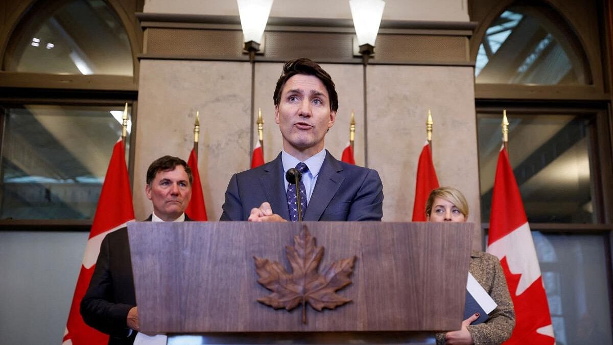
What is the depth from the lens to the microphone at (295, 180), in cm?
170.9
